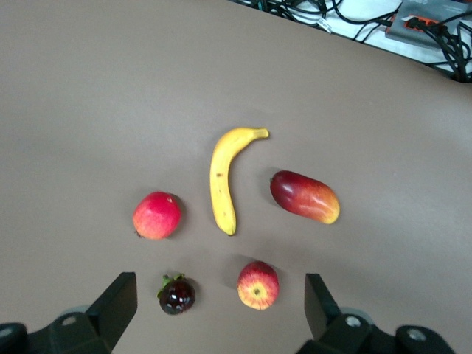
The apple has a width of 6.8 centimeters.
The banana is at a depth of 47.6 centimeters.
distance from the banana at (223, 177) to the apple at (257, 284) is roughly 17.9 centimeters
